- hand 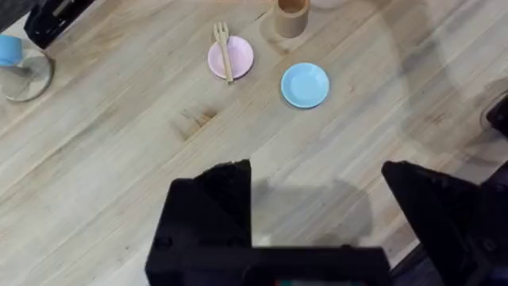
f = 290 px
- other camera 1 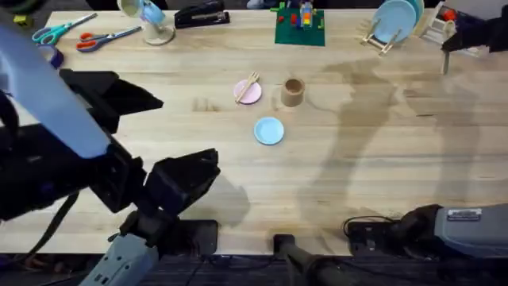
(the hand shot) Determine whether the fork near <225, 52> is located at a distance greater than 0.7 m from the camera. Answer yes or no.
no

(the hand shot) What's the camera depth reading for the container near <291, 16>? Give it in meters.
0.452 m

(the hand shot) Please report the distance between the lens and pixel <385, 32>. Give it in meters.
0.496 m

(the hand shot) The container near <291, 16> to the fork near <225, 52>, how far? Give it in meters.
0.126 m

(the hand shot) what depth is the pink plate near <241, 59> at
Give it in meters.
0.499 m

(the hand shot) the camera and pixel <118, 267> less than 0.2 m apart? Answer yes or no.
no

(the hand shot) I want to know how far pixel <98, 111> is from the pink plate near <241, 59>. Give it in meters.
0.264 m

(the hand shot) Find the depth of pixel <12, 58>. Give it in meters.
0.442 m

